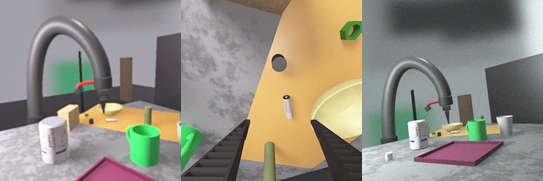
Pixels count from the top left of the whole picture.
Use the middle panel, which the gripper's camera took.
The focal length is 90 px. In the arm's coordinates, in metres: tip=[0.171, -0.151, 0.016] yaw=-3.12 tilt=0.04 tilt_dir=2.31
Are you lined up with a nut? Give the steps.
Nut: pixel (355, 31)
Spot straight below the gripper: (276, 93)
Error right in the image ≈ 0.095 m
Error up in the image ≈ 0.093 m
Image right, in the arm's axes = (cos(yaw), sin(yaw)) = (cos(-3.12), sin(-3.12)) = (-1.000, -0.022)
Image up, in the arm's axes = (-sin(yaw), cos(yaw)) = (0.022, -1.000)
Move = error right * image right + error up * image up = 0.095 * (-1.000, -0.022) + 0.093 * (0.022, -1.000) = (-0.093, -0.095) m
Target = tip + move = (0.171, -0.151) + (-0.093, -0.095) = (0.078, -0.246) m
Length of the move = sqrt((-0.093)^2 + (-0.095)^2) = 0.133 m
Lined up (within 0.02 m)? 0.133 >= 0.02, so no
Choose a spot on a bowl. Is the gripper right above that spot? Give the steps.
Bowl: pixel (340, 108)
Spot straight below the gripper: (276, 93)
Error right in the image ≈ 0.129 m
Error up in the image ≈ -0.037 m
Image right, in the arm's axes = (cos(yaw), sin(yaw)) = (cos(-3.12), sin(-3.12)) = (-1.000, -0.022)
Image up, in the arm's axes = (-sin(yaw), cos(yaw)) = (0.022, -1.000)
Move = error right * image right + error up * image up = 0.129 * (-1.000, -0.022) + (-0.037) * (0.022, -1.000) = (-0.130, 0.034) m
Target = tip + move = (0.171, -0.151) + (-0.130, 0.034) = (0.041, -0.117) m
Length of the move = sqrt((-0.130)^2 + 0.034^2) = 0.134 m
Lined up (within 0.02 m)? 0.134 >= 0.02, so no
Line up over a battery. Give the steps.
Battery: pixel (287, 106)
Spot straight below the gripper: (276, 93)
Error right in the image ≈ 0.020 m
Error up in the image ≈ -0.020 m
Image right, in the arm's axes = (cos(yaw), sin(yaw)) = (cos(-3.12), sin(-3.12)) = (-1.000, -0.022)
Image up, in the arm's axes = (-sin(yaw), cos(yaw)) = (0.022, -1.000)
Move = error right * image right + error up * image up = 0.020 * (-1.000, -0.022) + (-0.020) * (0.022, -1.000) = (-0.020, 0.020) m
Target = tip + move = (0.171, -0.151) + (-0.020, 0.020) = (0.151, -0.131) m
Length of the move = sqrt((-0.020)^2 + 0.020^2) = 0.028 m
Already lined up (within 0.02 m)? 0.028 >= 0.02, so no
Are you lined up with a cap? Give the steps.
Cap: pixel (279, 63)
Spot straight below the gripper: (276, 93)
Error right in the image ≈ -0.001 m
Error up in the image ≈ 0.059 m
Image right, in the arm's axes = (cos(yaw), sin(yaw)) = (cos(-3.12), sin(-3.12)) = (-1.000, -0.022)
Image up, in the arm's axes = (-sin(yaw), cos(yaw)) = (0.022, -1.000)
Move = error right * image right + error up * image up = -0.001 * (-1.000, -0.022) + 0.059 * (0.022, -1.000) = (0.002, -0.059) m
Target = tip + move = (0.171, -0.151) + (0.002, -0.059) = (0.173, -0.210) m
Length of the move = sqrt(0.002^2 + (-0.059)^2) = 0.059 m
Lined up (within 0.02 m)? 0.059 >= 0.02, so no
